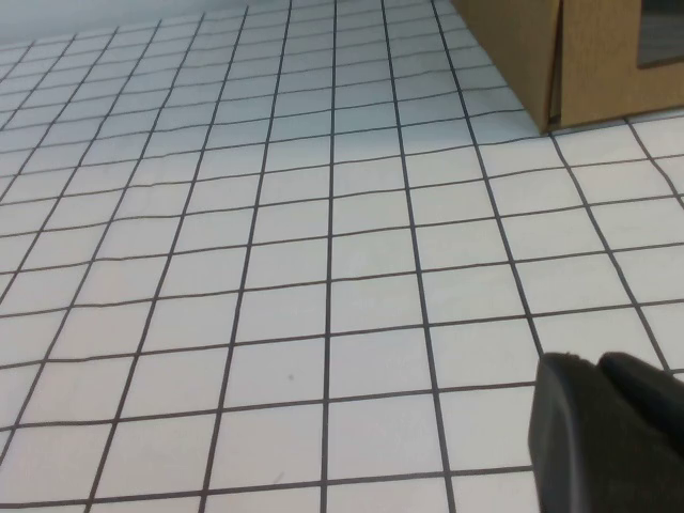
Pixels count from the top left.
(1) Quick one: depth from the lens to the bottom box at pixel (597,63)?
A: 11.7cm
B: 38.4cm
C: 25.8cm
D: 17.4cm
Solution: B: 38.4cm
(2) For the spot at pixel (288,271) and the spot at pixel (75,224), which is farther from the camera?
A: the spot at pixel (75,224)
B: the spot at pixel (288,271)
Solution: A: the spot at pixel (75,224)
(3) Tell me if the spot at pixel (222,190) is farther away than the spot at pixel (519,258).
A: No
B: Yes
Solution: B: Yes
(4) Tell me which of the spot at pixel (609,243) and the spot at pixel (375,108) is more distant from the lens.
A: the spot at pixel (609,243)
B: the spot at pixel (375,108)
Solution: B: the spot at pixel (375,108)
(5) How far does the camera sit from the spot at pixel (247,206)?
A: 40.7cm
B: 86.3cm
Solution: A: 40.7cm
